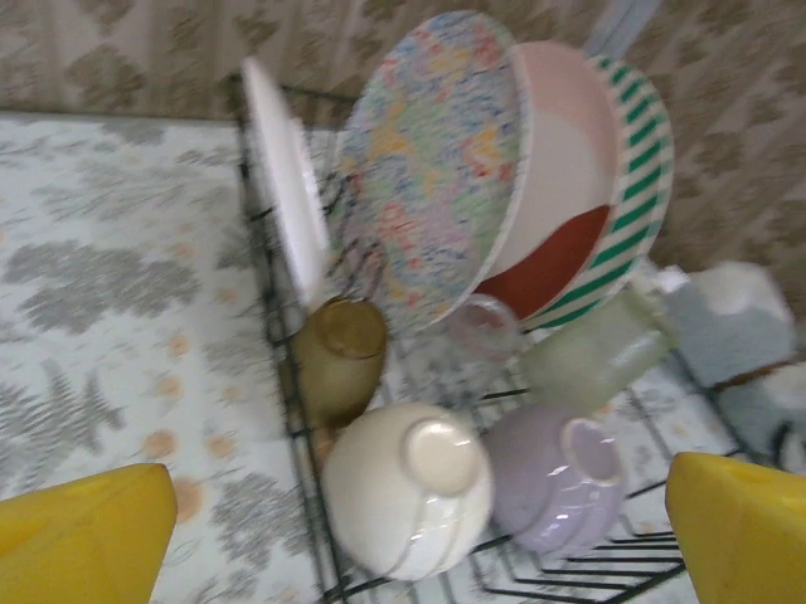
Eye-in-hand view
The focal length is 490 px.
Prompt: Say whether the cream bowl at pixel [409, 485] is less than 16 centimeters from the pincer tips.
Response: No.

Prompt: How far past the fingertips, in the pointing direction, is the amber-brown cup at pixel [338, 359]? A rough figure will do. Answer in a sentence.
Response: The amber-brown cup at pixel [338, 359] is 18 centimeters ahead.

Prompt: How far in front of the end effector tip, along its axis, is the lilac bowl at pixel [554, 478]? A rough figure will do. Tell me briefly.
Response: Around 18 centimeters to go.

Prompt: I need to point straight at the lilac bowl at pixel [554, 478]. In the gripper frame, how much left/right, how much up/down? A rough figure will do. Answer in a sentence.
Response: The alignment correction needed for the lilac bowl at pixel [554, 478] in gripper coordinates is 10 centimeters right and 18 centimeters down.

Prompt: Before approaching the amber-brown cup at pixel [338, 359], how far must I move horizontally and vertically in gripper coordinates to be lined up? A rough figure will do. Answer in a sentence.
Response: In the end effector's frame, pointing the fingers straight at the amber-brown cup at pixel [338, 359] calls for a shift of 4 centimeters left and 9 centimeters down.

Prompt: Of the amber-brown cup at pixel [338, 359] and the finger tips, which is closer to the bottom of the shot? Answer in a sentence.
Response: The finger tips are nearer the bottom of the shot than the amber-brown cup at pixel [338, 359].

